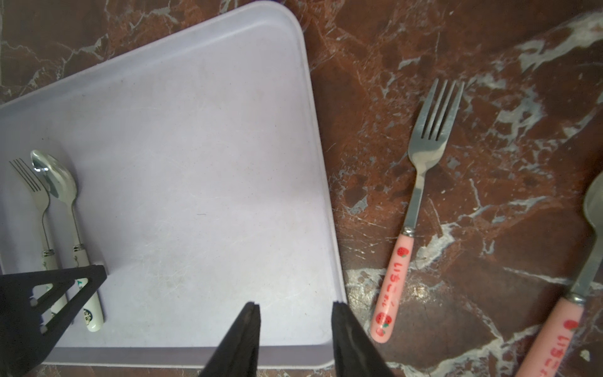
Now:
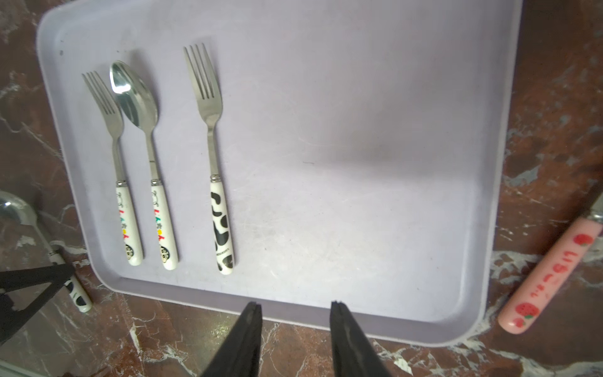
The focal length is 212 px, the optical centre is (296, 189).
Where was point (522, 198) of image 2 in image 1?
[362, 222]
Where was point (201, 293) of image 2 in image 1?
[127, 351]
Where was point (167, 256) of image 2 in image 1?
[89, 318]
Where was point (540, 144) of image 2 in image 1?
[362, 179]
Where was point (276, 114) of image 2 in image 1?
[171, 177]
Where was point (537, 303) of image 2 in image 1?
[387, 311]
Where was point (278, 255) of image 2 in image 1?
[189, 301]
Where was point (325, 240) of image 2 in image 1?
[225, 280]
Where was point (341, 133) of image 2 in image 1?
[222, 186]
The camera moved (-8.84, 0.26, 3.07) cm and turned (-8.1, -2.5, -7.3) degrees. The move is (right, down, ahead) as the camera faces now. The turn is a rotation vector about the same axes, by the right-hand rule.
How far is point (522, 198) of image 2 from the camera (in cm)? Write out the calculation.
Match in image 1: (362, 222)
Lens distortion: small
With the camera's turn undone = (362, 222) rotated by (8.1, 2.5, 7.3) degrees = (368, 201)
Disparity in x = 368 - 522 = -154 px
Pixels from centre = 368 - 296 = 72 px
Depth = (focal length × move right - pixels from centre × move ahead) / disparity = (212 × (-8.84) - 72 × 3.07) / (-154) = (-1874.08 - 221.04) / (-154) = -2095.12 / (-154) = 13.6 cm
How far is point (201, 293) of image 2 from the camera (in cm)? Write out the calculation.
Match in image 1: (127, 351)
Lens distortion: small, but non-square pixels can throw off triangulation
Estimated depth ≈ 22.3 cm
